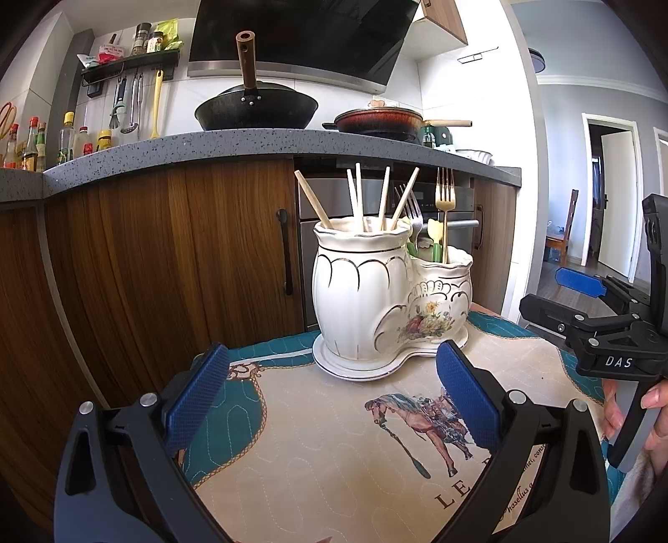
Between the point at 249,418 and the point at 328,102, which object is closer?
the point at 249,418

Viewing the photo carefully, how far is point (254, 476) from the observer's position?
5.41 inches

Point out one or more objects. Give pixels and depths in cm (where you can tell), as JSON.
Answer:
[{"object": "white ceramic double-pot utensil holder", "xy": [376, 293], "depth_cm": 19.7}, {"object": "silver fork", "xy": [411, 209]}, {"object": "gold fork", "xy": [445, 196], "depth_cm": 30.1}]

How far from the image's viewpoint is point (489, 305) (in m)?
0.97

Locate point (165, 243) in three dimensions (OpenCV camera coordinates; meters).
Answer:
(-0.257, -0.047, 0.340)

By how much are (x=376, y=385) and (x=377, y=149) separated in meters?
0.42

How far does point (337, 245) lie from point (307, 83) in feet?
3.45

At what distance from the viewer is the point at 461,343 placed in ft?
0.84

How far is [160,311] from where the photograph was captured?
35.8 centimetres

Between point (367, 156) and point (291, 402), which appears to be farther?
point (367, 156)

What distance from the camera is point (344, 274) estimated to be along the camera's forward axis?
0.20 m

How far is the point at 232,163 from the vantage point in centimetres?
36.1

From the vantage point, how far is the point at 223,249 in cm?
39.2

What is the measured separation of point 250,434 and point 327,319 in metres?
0.12

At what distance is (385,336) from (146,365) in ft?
1.40

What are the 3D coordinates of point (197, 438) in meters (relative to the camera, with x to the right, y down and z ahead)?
(-0.112, 0.138, 0.162)

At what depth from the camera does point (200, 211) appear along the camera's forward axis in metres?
0.36

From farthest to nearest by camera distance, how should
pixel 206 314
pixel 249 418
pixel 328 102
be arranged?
pixel 328 102
pixel 206 314
pixel 249 418
